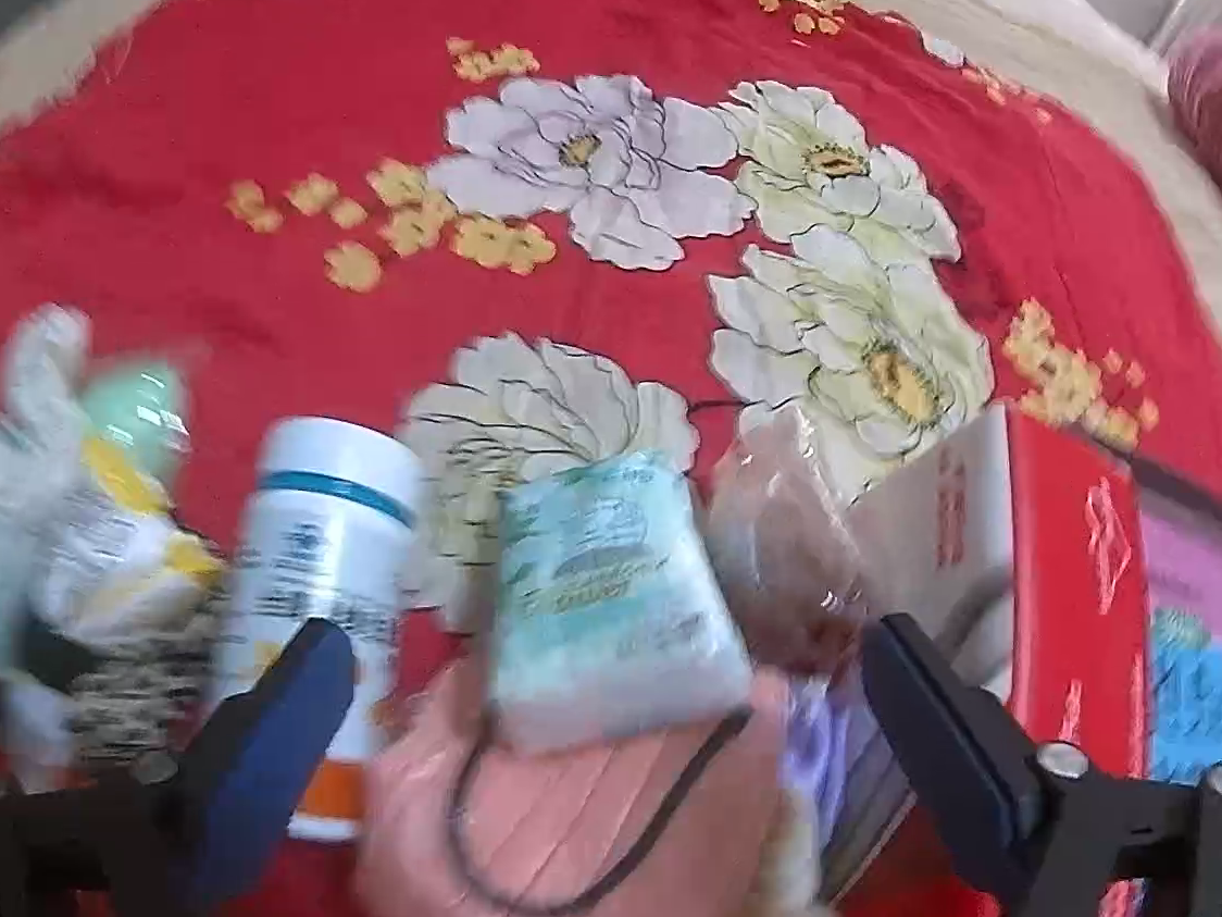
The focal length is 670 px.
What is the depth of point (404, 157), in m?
0.289
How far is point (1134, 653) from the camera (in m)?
0.126
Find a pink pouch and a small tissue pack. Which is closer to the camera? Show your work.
Pink pouch: at (575, 860), depth ~ 11.6 cm
Small tissue pack: at (613, 600), depth ~ 14.2 cm
Comparison: 11.6 < 14.2
Answer: pink pouch
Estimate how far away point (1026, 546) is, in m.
0.132
